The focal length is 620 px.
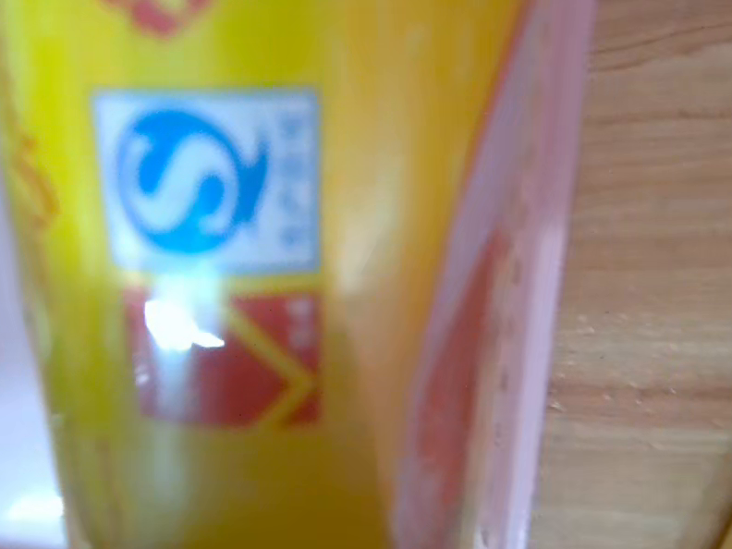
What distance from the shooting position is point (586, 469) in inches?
10.35

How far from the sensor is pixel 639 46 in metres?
0.239

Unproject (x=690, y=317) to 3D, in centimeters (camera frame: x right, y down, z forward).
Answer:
(12.4, 1.6, 25.5)

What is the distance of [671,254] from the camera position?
25.1 cm

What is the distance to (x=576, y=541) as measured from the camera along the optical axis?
268 millimetres

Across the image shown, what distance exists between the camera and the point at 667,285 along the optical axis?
0.253 meters

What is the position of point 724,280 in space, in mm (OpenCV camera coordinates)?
(135, 2, 254)

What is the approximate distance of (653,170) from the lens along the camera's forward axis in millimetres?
246

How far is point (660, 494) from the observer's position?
266 millimetres

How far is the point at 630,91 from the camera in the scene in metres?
0.241

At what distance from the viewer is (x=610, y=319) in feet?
0.833
